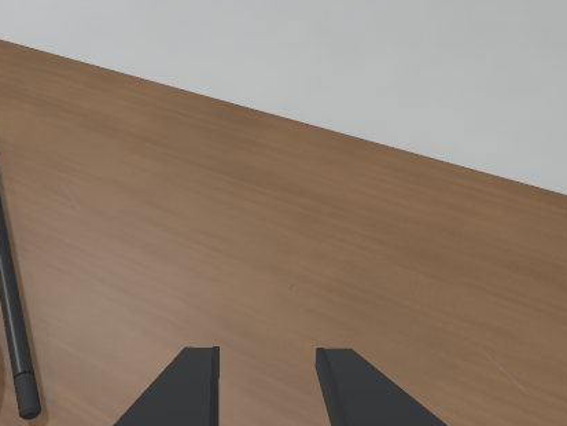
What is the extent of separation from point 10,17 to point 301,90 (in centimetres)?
17.3

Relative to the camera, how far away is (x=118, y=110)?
28.7 centimetres

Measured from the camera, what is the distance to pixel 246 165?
0.257m

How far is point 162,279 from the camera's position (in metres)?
0.235

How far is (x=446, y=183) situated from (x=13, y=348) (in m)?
0.159

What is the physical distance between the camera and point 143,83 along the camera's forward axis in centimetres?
29.3

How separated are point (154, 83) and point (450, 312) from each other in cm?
16.1

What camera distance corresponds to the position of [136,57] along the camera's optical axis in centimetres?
30.7

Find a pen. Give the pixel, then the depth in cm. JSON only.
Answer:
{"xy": [7, 282], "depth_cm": 23.8}

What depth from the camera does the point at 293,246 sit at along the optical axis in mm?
233

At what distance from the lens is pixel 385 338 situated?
0.210 m

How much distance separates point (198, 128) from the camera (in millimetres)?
272

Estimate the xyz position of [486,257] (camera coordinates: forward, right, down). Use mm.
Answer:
(219, 64, 14)

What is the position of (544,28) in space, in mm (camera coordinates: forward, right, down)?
(272, 102, -72)
